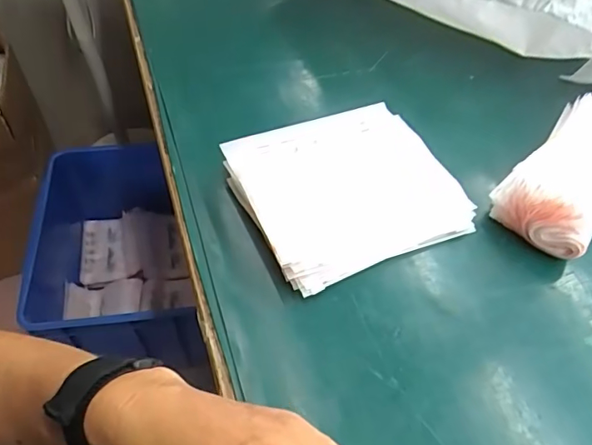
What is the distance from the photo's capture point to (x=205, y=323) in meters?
0.409

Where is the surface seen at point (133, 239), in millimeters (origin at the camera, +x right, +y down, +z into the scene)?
(-433, 46, 1311)

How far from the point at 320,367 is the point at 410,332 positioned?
0.082 m

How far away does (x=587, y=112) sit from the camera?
1.767 ft

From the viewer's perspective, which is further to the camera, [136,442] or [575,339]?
[575,339]

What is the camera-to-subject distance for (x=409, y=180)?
51.1cm

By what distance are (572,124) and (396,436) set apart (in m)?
0.373

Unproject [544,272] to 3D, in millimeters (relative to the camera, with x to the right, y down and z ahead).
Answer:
(228, 46, 470)

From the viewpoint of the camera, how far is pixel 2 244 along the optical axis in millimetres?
1179

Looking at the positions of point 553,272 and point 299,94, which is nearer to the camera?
point 553,272

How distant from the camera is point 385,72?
64.7 centimetres

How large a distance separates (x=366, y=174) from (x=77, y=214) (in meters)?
1.030

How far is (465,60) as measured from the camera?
0.644 m

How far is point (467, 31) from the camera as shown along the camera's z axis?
653 mm

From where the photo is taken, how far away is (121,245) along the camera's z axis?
1302mm

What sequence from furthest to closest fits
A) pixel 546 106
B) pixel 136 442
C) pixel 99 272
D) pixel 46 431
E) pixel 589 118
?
pixel 99 272 > pixel 546 106 > pixel 589 118 > pixel 46 431 > pixel 136 442

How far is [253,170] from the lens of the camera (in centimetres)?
47.6

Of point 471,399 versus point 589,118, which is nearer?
point 471,399

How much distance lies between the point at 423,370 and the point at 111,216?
43.89 inches

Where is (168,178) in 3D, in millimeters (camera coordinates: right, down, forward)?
(-131, -44, 508)

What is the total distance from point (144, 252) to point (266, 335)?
0.960 m

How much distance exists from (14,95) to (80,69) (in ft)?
0.756

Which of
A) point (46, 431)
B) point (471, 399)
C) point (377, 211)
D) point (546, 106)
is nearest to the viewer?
point (46, 431)
